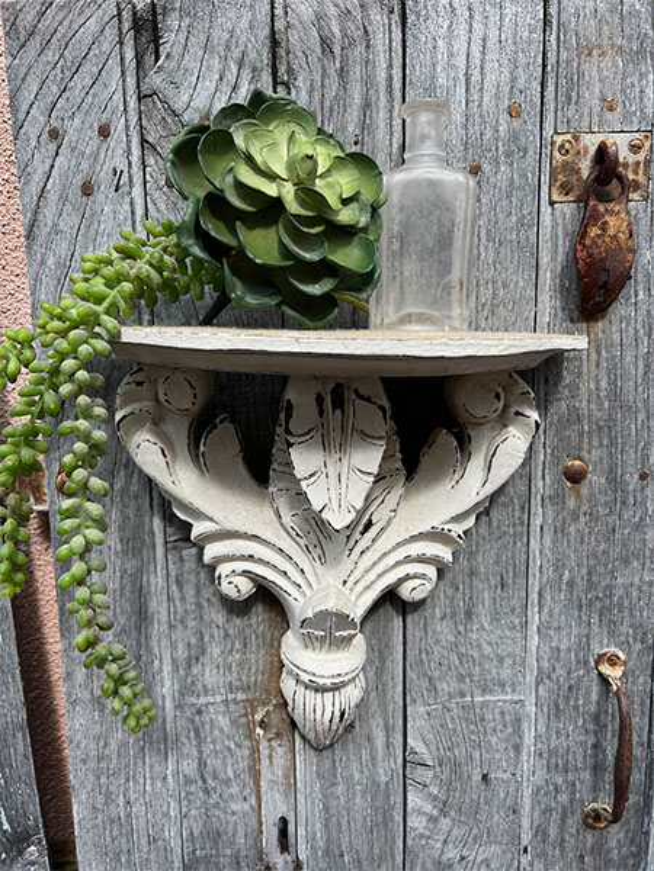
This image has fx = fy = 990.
From the viewpoint of this photo, the clear glass bottle is 58.2 centimeters away.
The Euclidean distance from the white carved wall shelf located at (x=327, y=475) to the green succulent rosette located at (x=279, y=208) measures 15.1 centimeters.
The z-distance from the camera to the white carved wall shelf is 56.7 centimeters.
The spot at (x=596, y=518) lies at roughly 63.6 centimeters from the camera.
In camera coordinates, the rusted door hardware located at (x=603, y=234) has a depth of 59.3 centimeters.
The distance of the rusted door hardware located at (x=603, y=234) from the clear glass bottle located at (x=426, y=231) is about 10.8 centimeters.
